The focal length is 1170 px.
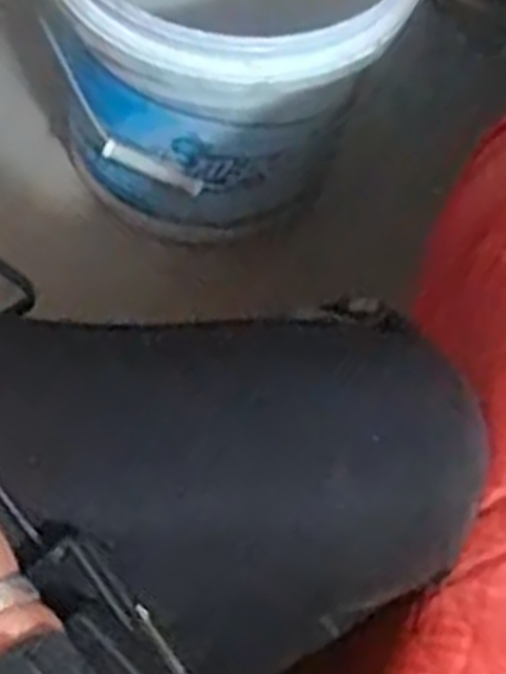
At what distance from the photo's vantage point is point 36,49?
109.0 cm

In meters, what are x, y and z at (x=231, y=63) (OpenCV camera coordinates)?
(-0.014, -0.171, 0.720)

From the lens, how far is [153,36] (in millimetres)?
722

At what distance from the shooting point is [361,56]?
2.485 feet

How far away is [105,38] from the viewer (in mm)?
739

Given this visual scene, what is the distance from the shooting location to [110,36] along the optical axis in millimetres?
734

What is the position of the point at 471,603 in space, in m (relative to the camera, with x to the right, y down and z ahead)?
(0.072, 0.088, 0.404)

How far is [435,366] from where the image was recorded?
398 millimetres

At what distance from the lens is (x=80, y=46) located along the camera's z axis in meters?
0.79

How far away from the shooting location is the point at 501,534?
0.41m

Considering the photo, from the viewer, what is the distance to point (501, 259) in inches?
19.29
